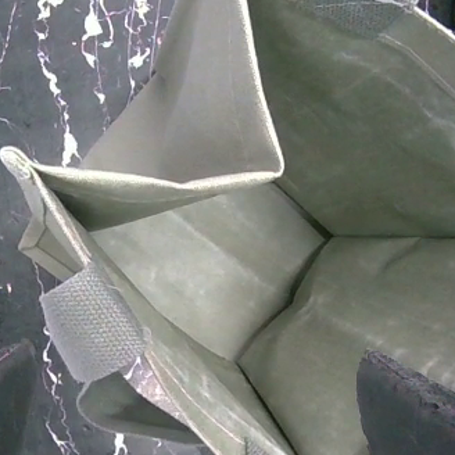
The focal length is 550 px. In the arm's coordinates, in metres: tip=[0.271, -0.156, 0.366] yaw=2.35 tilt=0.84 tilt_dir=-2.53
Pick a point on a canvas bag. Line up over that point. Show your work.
Canvas bag: pixel (323, 189)
Where the gripper would land: (157, 320)
Gap right in the picture: about 0.156 m
Gap up in the picture: about 0.087 m
Picture right, in the arm's axes = (cos(yaw), sin(yaw)) = (cos(2.35), sin(2.35)) = (-0.703, 0.711)
Picture up, in the arm's axes = (-sin(yaw), cos(yaw)) = (-0.711, -0.703)
Move = gap right * picture right + gap up * picture up = 0.156 * (-0.703, 0.711) + 0.087 * (-0.711, -0.703) = (-0.172, 0.050) m
New position = tip + move = (0.271, -0.156) + (-0.172, 0.050) = (0.099, -0.106) m
Distance to move = sqrt((-0.172)^2 + 0.050^2) = 0.179 m
Already lined up (within 0.02 m)? 0.179 >= 0.02, so no
